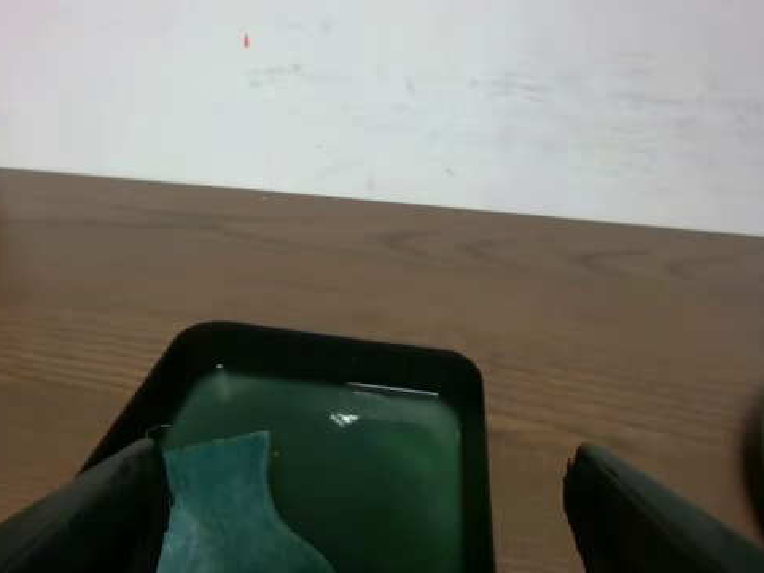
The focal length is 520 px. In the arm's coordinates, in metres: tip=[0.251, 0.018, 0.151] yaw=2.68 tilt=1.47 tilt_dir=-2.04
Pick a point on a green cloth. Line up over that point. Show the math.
Green cloth: pixel (229, 510)
Where the gripper would land: below the picture
Error right in the picture ≈ -0.055 m
Error up in the picture ≈ 0.086 m
Picture right, in the arm's axes = (cos(yaw), sin(yaw)) = (cos(2.68), sin(2.68)) = (-0.895, 0.445)
Picture up, in the arm's axes = (-sin(yaw), cos(yaw)) = (-0.445, -0.895)
Move = error right × picture right + error up × picture up = -0.055 × (-0.895, 0.445) + 0.086 × (-0.445, -0.895) = (0.011, -0.101) m
New position = tip + move = (0.251, 0.018) + (0.011, -0.101) = (0.262, -0.083) m
Distance to move = √(0.011² + (-0.101)²) = 0.102 m
Lined up before moving (within 0.02 m)? 0.102 ≥ 0.02, so no
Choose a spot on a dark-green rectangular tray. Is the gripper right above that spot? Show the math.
Dark-green rectangular tray: pixel (476, 430)
Where the gripper would land: below the picture
Error right in the picture ≈ 0.070 m
Error up in the picture ≈ 0.140 m
Picture right, in the arm's axes = (cos(yaw), sin(yaw)) = (cos(2.68), sin(2.68)) = (-0.895, 0.445)
Picture up, in the arm's axes = (-sin(yaw), cos(yaw)) = (-0.445, -0.895)
Move = error right × picture right + error up × picture up = 0.070 × (-0.895, 0.445) + 0.140 × (-0.445, -0.895) = (-0.125, -0.094) m
New position = tip + move = (0.251, 0.018) + (-0.125, -0.094) = (0.126, -0.076) m
Distance to move = √((-0.125)² + (-0.094)²) = 0.156 m
Lined up (within 0.02 m)? 0.156 ≥ 0.02, so no
